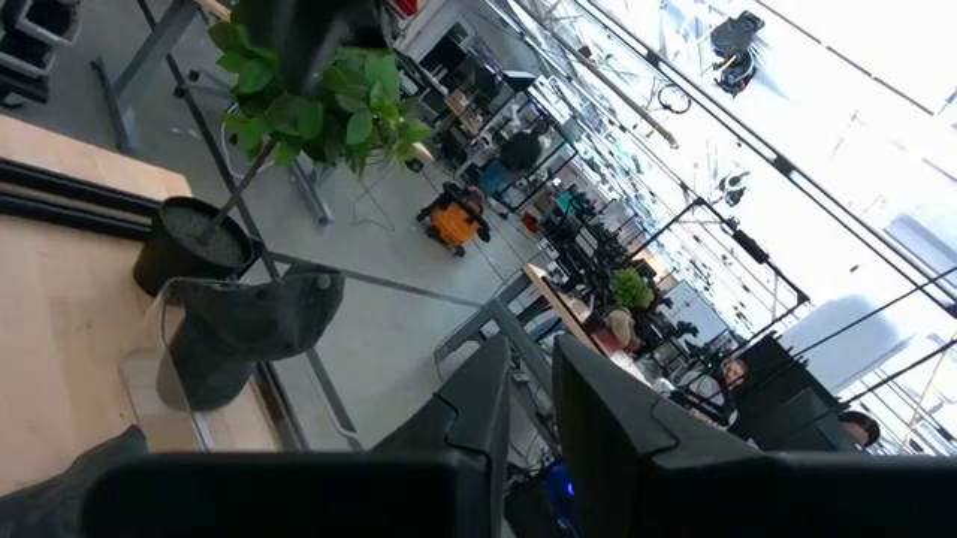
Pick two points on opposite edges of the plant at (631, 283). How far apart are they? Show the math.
Physical size: about 21.8 cm
Edges: (631, 268), (631, 307)
Apparent size = 307 - 268 = 39 px
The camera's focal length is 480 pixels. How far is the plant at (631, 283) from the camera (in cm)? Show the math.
Distance = focal length * physical size / apparent size = 480 * 21.8 / 39 = 268.3 cm
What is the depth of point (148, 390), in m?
0.50
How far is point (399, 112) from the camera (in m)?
0.52
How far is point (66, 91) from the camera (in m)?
2.11
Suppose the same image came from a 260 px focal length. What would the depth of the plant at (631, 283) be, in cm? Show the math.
Distance = focal length * physical size / apparent size = 260 * 21.8 / 39 = 145.3 cm
